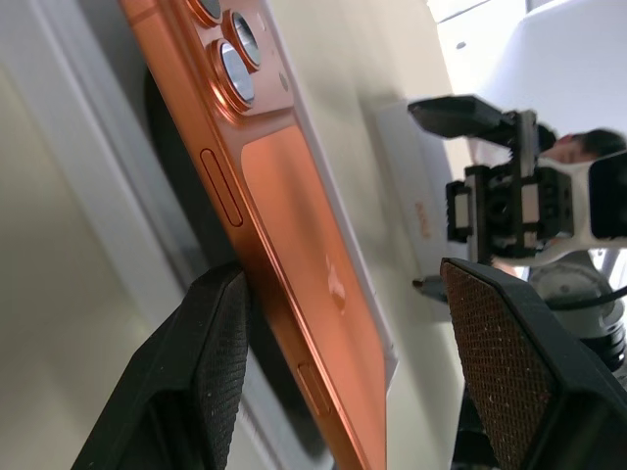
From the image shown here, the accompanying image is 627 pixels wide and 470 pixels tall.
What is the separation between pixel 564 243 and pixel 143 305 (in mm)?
215

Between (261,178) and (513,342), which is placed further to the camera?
(261,178)

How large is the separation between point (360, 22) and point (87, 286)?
1.083 ft

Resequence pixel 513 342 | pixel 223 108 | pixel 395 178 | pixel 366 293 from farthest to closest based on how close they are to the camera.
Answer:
1. pixel 395 178
2. pixel 366 293
3. pixel 223 108
4. pixel 513 342

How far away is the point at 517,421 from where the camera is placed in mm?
65

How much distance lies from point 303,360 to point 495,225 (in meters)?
0.166

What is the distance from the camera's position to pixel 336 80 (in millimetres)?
270

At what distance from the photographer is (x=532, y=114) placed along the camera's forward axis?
0.662 feet

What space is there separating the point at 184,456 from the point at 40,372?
0.045 m

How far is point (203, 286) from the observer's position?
0.276 ft

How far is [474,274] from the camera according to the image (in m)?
0.085

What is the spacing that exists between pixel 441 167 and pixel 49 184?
295 mm

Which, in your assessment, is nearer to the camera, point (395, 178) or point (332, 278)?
point (332, 278)

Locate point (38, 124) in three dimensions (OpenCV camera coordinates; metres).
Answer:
(-0.067, -0.027, 0.093)

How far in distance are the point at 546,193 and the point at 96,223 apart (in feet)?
0.669

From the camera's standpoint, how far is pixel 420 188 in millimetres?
332

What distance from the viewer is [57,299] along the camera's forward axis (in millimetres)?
90

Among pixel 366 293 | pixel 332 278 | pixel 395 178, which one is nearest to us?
pixel 332 278

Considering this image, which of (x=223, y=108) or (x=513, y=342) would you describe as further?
(x=223, y=108)

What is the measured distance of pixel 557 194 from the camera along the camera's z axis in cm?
19.8

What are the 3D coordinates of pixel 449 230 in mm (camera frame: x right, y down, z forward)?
(83, -4, 236)

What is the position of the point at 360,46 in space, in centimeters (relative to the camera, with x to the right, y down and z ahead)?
(3.9, -16.1, 32.4)

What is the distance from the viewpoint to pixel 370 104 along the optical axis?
319mm
